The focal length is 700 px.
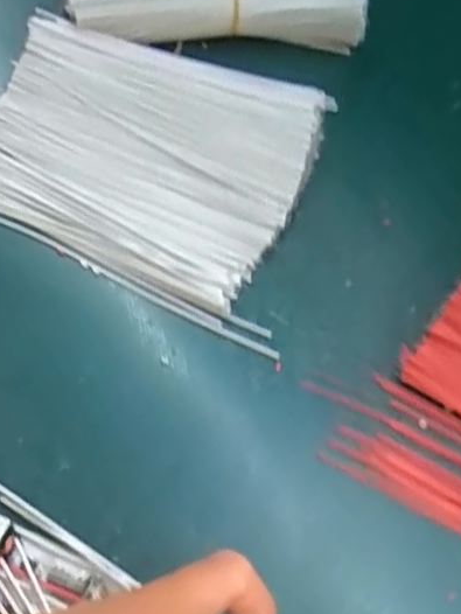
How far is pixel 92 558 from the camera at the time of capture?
0.726 ft

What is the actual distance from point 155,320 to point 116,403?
0.126 feet

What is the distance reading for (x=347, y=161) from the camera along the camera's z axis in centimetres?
34.0

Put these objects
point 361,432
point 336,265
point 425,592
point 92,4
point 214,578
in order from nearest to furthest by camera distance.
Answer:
point 214,578 < point 425,592 < point 361,432 < point 336,265 < point 92,4

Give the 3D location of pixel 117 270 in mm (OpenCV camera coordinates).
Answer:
(-47, -15, 286)

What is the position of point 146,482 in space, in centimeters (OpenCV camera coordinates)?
(-2.9, 6.2, 24.1)

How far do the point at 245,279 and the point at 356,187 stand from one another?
0.265 ft

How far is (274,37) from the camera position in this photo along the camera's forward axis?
0.37 metres

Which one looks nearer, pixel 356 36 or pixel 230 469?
pixel 230 469

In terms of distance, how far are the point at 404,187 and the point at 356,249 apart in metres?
0.06

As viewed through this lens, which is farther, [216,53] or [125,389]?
[216,53]

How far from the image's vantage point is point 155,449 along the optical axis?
9.77 inches

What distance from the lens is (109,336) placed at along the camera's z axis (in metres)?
0.27

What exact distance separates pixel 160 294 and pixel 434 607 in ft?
0.49

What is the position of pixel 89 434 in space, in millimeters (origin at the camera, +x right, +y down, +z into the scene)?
(-51, 46, 247)

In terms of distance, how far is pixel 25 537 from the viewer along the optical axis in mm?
223

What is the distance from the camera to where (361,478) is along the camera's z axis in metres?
0.25

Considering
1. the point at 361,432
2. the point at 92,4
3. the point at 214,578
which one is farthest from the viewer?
the point at 92,4

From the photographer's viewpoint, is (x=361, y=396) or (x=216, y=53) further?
(x=216, y=53)

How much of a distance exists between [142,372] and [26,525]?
0.07 metres

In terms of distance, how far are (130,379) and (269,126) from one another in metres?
0.14

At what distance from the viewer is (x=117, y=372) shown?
26.2 cm

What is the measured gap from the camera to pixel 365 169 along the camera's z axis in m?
0.34
